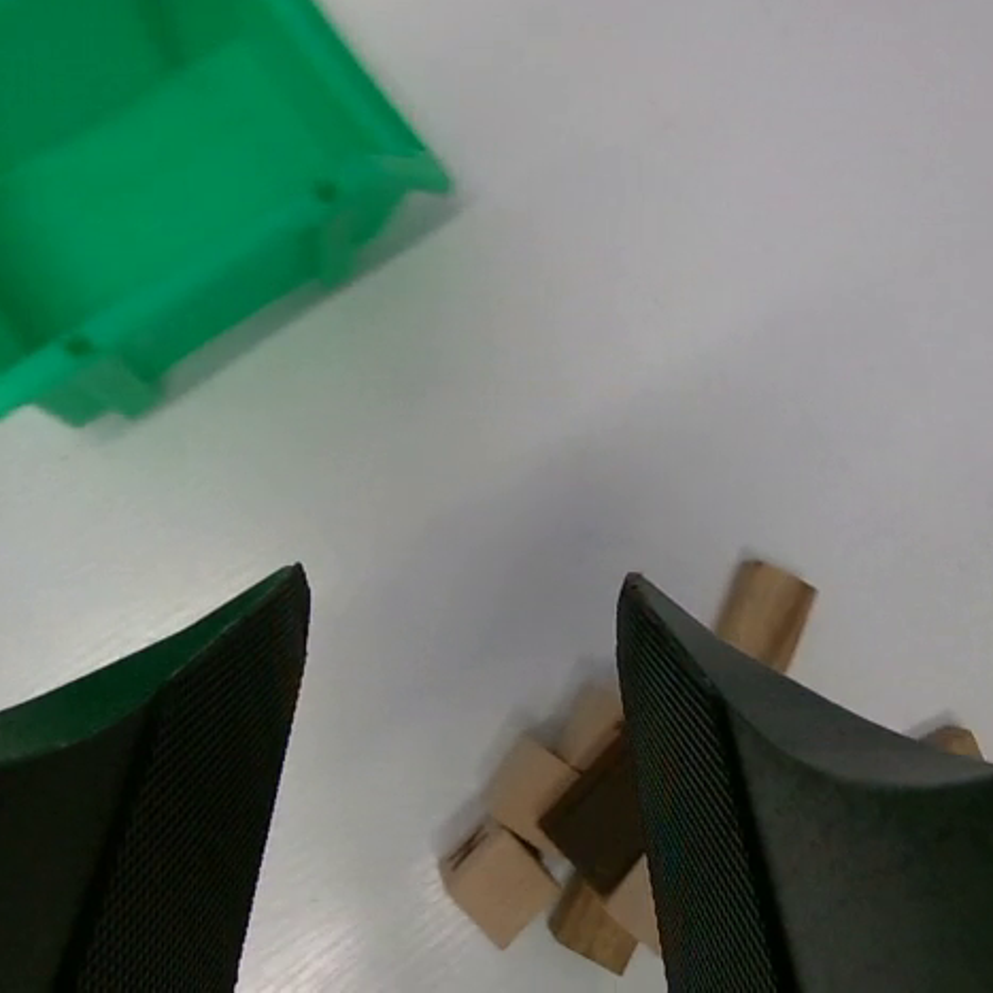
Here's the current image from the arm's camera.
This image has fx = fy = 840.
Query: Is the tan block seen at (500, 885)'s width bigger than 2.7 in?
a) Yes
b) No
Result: b) No
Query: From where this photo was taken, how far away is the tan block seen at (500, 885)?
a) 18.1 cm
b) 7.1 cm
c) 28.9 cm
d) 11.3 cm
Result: c) 28.9 cm
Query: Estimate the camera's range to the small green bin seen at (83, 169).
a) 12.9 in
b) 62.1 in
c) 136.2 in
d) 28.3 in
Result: a) 12.9 in
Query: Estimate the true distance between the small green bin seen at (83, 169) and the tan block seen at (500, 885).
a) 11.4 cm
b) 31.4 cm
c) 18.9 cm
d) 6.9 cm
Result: b) 31.4 cm
